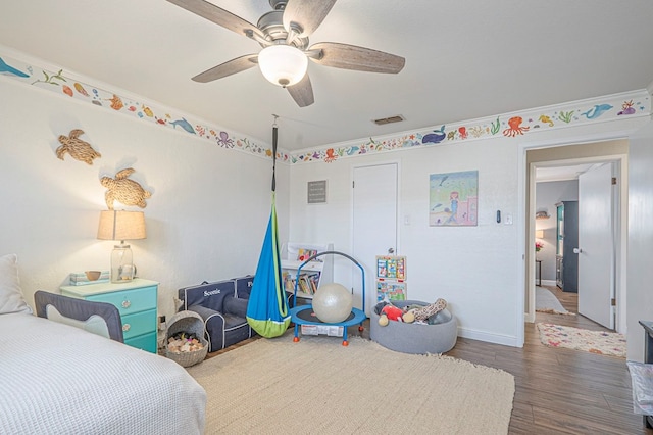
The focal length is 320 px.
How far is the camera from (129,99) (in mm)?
2824

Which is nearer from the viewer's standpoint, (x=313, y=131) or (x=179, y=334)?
(x=179, y=334)

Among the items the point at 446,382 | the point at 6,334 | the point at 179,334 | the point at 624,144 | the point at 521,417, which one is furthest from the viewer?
the point at 624,144

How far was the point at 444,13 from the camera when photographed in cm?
172

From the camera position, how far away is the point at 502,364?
110 inches

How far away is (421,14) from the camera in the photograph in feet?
5.67

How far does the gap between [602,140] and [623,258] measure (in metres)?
1.73

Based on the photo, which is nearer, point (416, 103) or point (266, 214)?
point (416, 103)

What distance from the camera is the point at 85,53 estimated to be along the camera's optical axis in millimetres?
2193

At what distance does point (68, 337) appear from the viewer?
127 centimetres

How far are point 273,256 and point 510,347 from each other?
2.53m

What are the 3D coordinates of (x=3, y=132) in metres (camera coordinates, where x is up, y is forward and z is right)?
(0.58, 2.16, -2.20)

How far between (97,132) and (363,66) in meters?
2.29

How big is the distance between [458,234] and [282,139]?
2.49 meters

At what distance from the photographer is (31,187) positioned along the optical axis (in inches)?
89.7

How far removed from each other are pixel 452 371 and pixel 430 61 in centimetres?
240

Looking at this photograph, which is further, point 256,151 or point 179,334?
point 256,151

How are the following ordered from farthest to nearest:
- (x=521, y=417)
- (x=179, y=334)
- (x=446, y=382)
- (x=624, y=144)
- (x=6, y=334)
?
(x=624, y=144) > (x=179, y=334) > (x=446, y=382) > (x=521, y=417) > (x=6, y=334)

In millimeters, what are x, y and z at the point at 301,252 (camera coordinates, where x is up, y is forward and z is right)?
(-498, 4484, -353)

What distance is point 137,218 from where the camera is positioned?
2625 millimetres

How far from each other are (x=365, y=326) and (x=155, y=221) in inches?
102

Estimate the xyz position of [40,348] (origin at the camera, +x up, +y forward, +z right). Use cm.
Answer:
(-48, 116, -105)

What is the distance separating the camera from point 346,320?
3.22 m
